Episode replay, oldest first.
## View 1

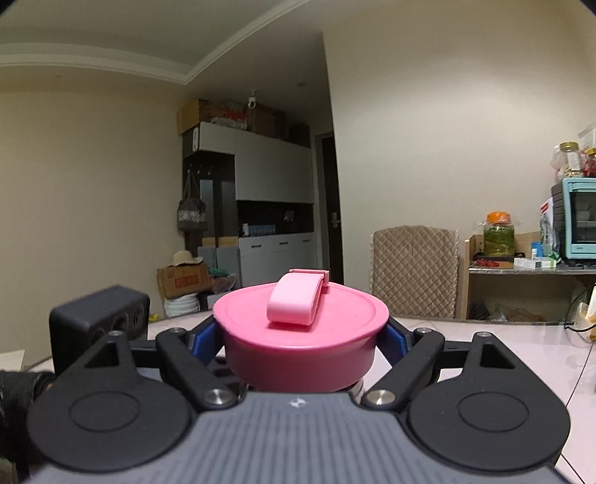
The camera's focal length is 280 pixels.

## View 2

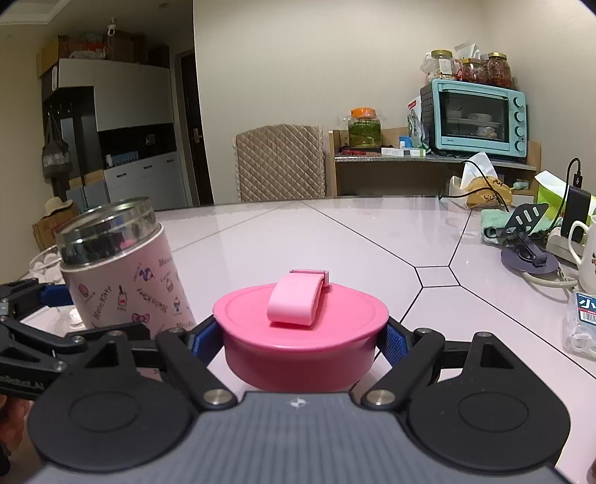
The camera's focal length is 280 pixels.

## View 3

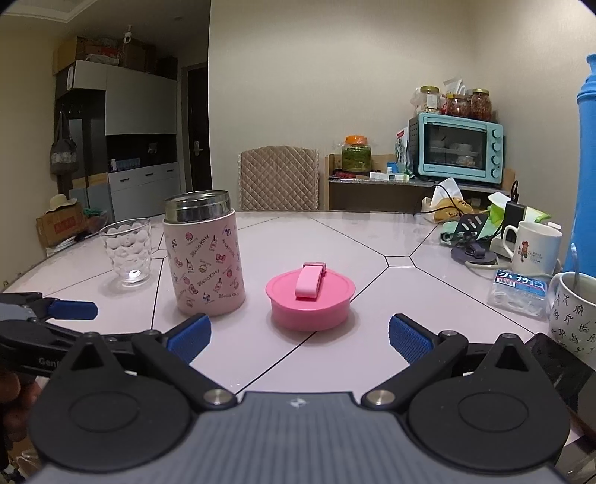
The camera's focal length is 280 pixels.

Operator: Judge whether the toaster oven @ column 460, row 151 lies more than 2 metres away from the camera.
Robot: No.
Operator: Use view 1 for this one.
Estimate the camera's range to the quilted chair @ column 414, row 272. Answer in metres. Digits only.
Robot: 1.18
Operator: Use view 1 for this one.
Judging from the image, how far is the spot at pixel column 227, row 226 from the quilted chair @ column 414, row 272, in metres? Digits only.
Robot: 1.94
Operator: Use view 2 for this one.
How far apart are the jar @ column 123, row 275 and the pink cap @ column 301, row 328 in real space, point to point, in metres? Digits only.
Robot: 0.11
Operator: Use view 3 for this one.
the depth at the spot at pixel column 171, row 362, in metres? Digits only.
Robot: 0.07
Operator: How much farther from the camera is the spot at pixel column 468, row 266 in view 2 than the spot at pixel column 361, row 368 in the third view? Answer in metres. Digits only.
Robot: 0.07
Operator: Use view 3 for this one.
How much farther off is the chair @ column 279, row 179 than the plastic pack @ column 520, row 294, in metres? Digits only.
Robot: 1.15
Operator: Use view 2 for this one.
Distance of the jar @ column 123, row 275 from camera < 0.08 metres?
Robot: No.
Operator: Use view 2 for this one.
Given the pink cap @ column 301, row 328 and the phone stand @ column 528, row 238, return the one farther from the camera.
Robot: phone stand
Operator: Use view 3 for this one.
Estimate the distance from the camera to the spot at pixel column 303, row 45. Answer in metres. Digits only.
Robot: 1.26
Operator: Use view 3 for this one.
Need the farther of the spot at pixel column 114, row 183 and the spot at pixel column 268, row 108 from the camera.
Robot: spot at pixel column 114, row 183
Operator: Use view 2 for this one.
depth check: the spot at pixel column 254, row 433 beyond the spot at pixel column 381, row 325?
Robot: No.
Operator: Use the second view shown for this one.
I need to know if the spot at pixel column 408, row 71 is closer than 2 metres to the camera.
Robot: Yes.
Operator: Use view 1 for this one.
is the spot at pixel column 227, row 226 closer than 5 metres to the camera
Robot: Yes.
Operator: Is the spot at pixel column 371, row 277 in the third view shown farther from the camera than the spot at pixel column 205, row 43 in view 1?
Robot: No.
